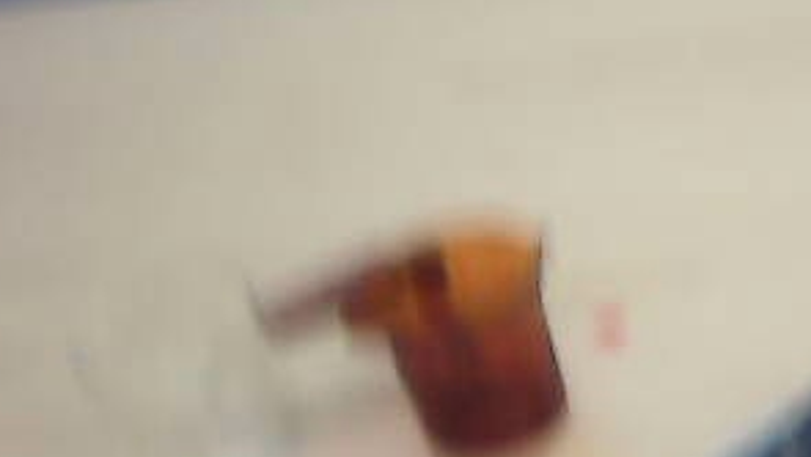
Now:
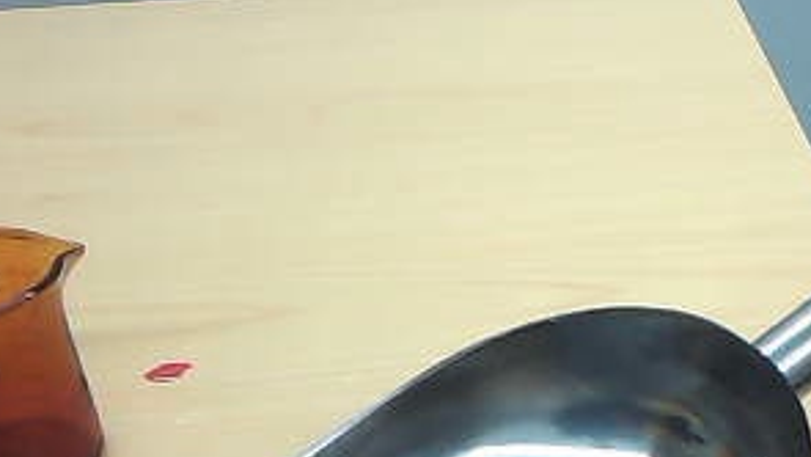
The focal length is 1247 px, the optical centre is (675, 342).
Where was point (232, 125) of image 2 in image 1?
[629, 63]
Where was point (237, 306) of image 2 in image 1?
[659, 260]
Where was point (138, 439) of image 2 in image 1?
[589, 390]
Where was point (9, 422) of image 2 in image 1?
[503, 388]
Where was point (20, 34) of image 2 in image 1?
out of view
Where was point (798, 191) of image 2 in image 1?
out of view
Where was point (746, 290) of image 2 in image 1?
out of view
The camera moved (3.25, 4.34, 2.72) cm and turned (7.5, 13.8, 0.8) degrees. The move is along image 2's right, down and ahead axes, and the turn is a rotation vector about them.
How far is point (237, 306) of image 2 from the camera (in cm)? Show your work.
Match in image 1: (659, 260)
Lens distortion: small
Without the rotation = (659, 260) rotated by (-7.5, -13.8, -0.8) degrees = (351, 427)
Parallax in y = 427 - 306 = 121 px
Pixels from centre = 427 - 342 = 85 px
Depth = (focal length * move down - pixels from centre * move ahead) / parallax = (1247 * 4.34 - 85 * 2.72) / 121 = (5411.98 - 231.2) / 121 = 5180.78 / 121 = 42.8 cm
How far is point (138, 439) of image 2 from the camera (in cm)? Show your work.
Match in image 1: (589, 390)
Lens distortion: small
Without the rotation = (589, 390) rotated by (-7.5, -13.8, -0.8) degrees = (274, 566)
Parallax in x = 274 - 138 = 136 px
Pixels from centre = 274 - 675 = -401 px
Depth = (focal length * move right - pixels from centre * move ahead) / parallax = (1247 * 3.25 - (-401) * 2.72) / 136 = (4052.75 - (-1090.72)) / 136 = 5143.47 / 136 = 37.8 cm
